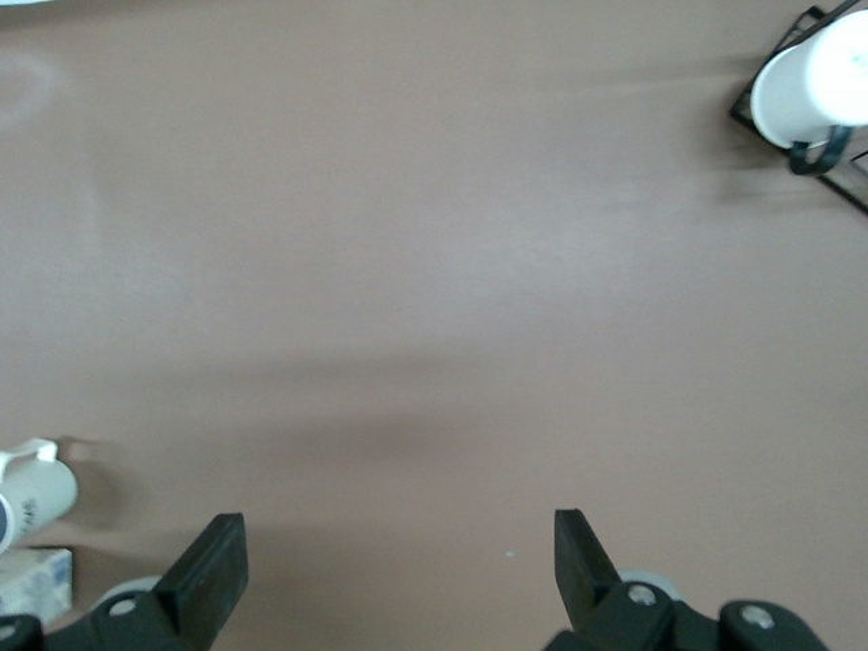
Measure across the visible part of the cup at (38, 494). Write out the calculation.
Actual size ≈ 10.4 cm
Opposite edges: (38, 440), (38, 529)
Size in the image = 529 − 440 = 89 px
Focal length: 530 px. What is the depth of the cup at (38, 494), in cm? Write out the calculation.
Depth = focal length × actual size / size in the image = 530 × 10.4 / 89 = 61.9 cm
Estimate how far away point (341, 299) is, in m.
0.598
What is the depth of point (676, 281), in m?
0.577
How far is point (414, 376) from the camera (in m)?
0.600
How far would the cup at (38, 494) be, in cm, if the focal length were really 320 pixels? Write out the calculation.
Depth = focal length × actual size / size in the image = 320 × 10.4 / 89 = 37.4 cm
